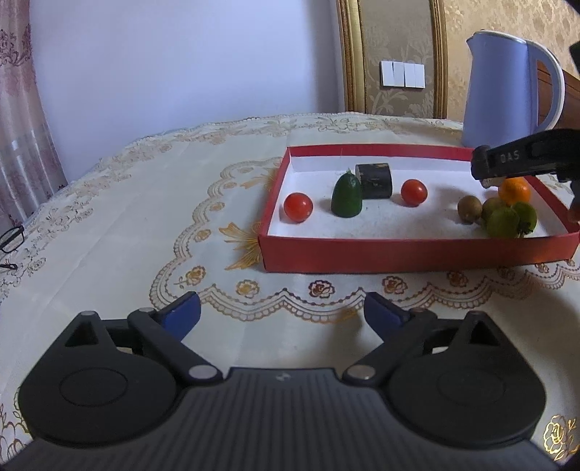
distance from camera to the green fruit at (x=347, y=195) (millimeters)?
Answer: approx. 237 millimeters
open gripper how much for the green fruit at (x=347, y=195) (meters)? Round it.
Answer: approx. 0.03 meters
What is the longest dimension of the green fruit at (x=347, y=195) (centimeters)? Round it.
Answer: approx. 4 centimeters
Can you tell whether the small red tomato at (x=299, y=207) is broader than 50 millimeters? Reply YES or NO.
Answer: NO
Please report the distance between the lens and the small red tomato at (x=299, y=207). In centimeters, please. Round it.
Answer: approx. 24 centimeters
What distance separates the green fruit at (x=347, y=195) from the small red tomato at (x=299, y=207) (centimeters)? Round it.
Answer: approx. 4 centimeters
